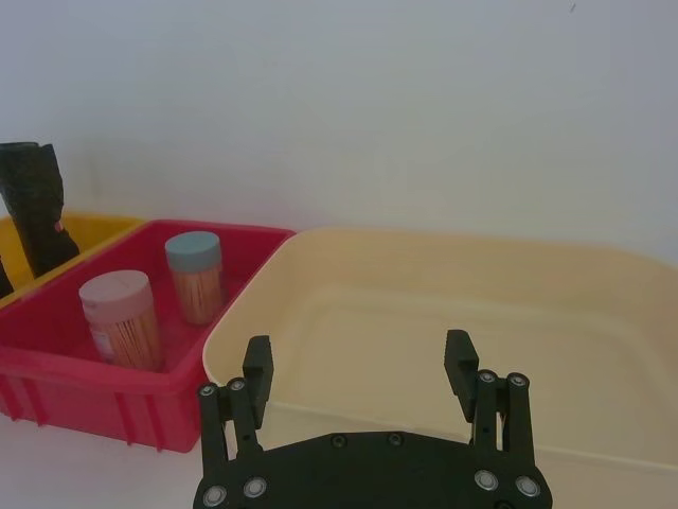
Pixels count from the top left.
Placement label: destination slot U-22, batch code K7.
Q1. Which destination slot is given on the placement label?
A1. U-22

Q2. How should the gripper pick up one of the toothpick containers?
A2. Grip it gently around its sides and keep it upright so the toothpicks don't spill.

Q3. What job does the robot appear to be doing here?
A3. Sorting or moving items between bins

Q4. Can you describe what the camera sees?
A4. A black two-fingered gripper is open in front of an empty cream bin. To the left, a red bin holds two toothpick containers, one with a pink lid and one with a blue-grey lid. Beyond it is a yellow bin with a dark object sticking out, all against a plain pale wall.

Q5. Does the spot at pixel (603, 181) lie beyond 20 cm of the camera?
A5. yes

